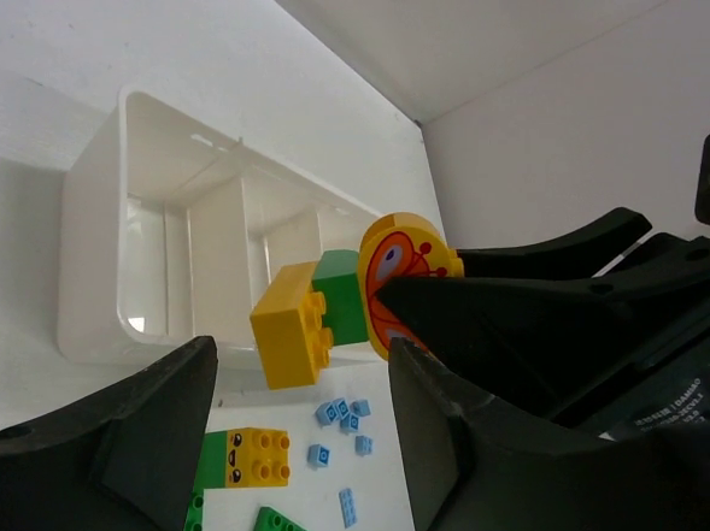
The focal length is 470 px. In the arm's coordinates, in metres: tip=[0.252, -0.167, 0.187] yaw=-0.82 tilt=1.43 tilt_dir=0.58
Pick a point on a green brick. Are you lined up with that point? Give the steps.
Green brick: at (336, 279)
Where the gripper would land if it went straight down: (49, 424)
Offset right in the image ≈ 0.032 m
Offset up in the image ≈ 0.041 m
Image right, in the arm's axes = (cos(yaw), sin(yaw)) = (cos(-0.82), sin(-0.82)) = (0.682, -0.731)
Image up, in the arm's axes = (-sin(yaw), cos(yaw)) = (0.731, 0.682)
Move = offset right × image right + offset up × image up = 0.032 × (0.682, -0.731) + 0.041 × (0.731, 0.682) = (0.052, 0.005) m
Target = tip + move = (0.252, -0.167) + (0.052, 0.005) = (0.304, -0.162) m
Distance to move = √(0.052² + 0.005²) = 0.052 m
Lined up (within 0.02 m)? 0.052 ≥ 0.02, so no
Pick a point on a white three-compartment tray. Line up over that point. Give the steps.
White three-compartment tray: at (183, 219)
Where the gripper would land if it went straight down: (49, 424)
Offset right in the image ≈ 0.057 m
Offset up in the image ≈ 0.165 m
Image right, in the arm's axes = (cos(yaw), sin(yaw)) = (cos(-0.82), sin(-0.82)) = (0.682, -0.731)
Image up, in the arm's axes = (-sin(yaw), cos(yaw)) = (0.731, 0.682)
Move = offset right × image right + offset up × image up = 0.057 × (0.682, -0.731) + 0.165 × (0.731, 0.682) = (0.159, 0.071) m
Target = tip + move = (0.252, -0.167) + (0.159, 0.071) = (0.411, -0.096) m
Distance to move = √(0.159² + 0.071²) = 0.174 m
Lined up before moving (within 0.02 m)? 0.174 ≥ 0.02, so no
